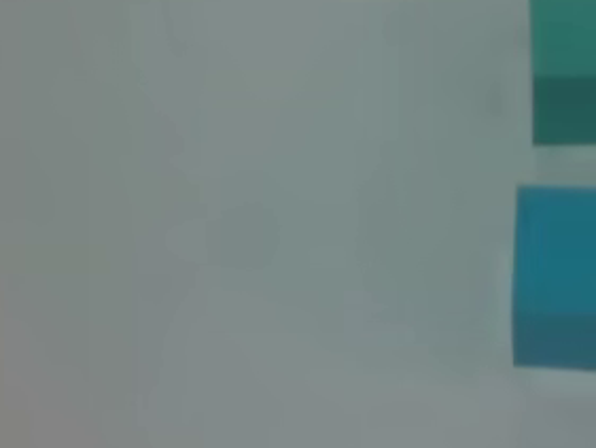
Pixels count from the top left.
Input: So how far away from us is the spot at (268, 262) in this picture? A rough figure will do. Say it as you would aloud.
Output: forty-two centimetres
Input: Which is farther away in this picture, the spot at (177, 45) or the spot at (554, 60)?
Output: the spot at (177, 45)
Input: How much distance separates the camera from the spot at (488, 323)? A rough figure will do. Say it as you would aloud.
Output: forty centimetres
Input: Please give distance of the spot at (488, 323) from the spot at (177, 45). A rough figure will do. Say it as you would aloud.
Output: sixteen centimetres
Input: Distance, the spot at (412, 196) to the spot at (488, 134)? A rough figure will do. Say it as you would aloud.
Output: four centimetres
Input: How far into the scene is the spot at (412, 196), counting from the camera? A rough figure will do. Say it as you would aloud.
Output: forty-three centimetres
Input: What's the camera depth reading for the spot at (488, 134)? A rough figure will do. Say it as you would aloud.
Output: forty-four centimetres
